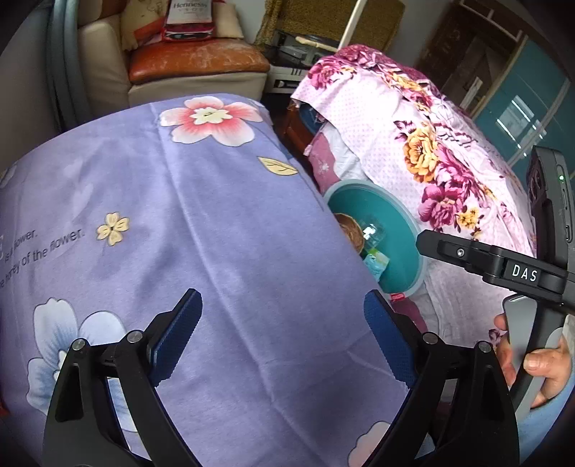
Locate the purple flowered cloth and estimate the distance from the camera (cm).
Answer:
(215, 223), 21.3 cm

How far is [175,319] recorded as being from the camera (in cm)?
7.9

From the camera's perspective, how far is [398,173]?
1.455 feet

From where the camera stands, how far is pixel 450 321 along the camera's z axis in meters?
0.384

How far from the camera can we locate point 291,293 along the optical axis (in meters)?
0.200

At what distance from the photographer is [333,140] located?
1.961 feet

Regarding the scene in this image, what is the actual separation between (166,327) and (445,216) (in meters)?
0.480

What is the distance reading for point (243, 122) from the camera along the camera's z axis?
296 mm

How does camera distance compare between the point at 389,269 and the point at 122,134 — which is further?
the point at 389,269

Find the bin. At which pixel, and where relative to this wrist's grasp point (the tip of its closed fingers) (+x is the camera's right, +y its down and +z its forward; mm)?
(359, 204), offset (163, -95, 306)

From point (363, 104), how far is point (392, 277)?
0.423 meters

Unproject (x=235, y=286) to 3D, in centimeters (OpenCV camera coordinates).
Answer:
(-4.0, 4.6, 18.9)

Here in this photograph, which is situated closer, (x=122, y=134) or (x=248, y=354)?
(x=248, y=354)

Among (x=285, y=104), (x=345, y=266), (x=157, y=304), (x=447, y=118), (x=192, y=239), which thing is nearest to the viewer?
(x=157, y=304)

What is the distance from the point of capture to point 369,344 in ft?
0.627

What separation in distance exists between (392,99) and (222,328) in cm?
59.5

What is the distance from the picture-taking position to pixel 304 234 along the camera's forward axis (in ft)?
0.775

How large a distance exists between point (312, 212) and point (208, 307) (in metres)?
0.154

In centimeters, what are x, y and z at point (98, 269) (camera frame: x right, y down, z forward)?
(-17.4, 3.4, 15.5)
